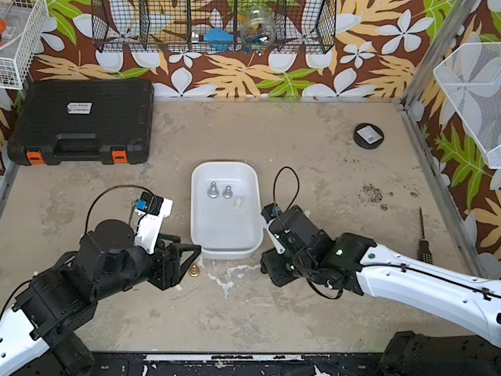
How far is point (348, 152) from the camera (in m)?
1.114
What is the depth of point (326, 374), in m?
0.769
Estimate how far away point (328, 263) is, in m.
0.598
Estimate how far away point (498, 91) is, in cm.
89.2
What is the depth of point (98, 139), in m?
1.040
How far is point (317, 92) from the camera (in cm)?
125.8
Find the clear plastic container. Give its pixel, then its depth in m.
(258, 28), 0.999 m
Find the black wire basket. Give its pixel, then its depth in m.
(191, 7), 0.987 m
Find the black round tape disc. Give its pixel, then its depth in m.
(367, 135), 1.126 m
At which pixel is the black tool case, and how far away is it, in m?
(53, 121), 1.107 m
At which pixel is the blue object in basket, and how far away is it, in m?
(220, 39), 0.957 m
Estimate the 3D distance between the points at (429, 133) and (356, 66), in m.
0.300
